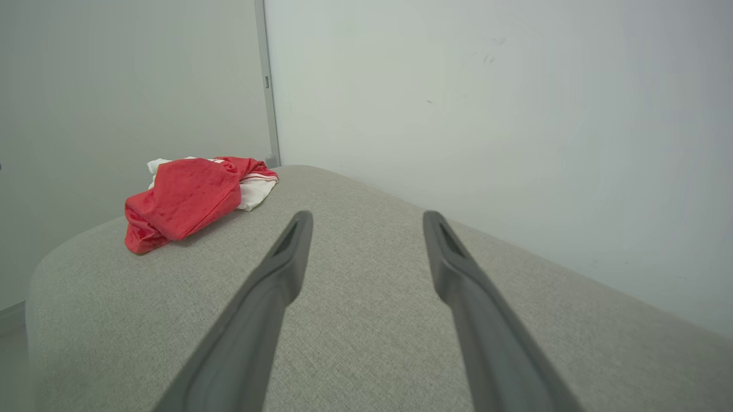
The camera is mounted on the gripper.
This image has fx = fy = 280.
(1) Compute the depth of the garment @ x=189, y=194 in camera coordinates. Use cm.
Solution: 39.2 cm from the camera.
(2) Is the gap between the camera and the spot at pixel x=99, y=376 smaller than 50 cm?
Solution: yep
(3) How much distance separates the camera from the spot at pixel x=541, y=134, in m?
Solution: I'd estimate 0.486 m.
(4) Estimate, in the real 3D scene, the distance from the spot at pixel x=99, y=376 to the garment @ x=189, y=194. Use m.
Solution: That's roughly 0.230 m.
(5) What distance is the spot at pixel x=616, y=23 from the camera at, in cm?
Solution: 37.7 cm or so.
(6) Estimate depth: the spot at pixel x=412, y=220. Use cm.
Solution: The camera is 47.0 cm from the spot at pixel x=412, y=220.
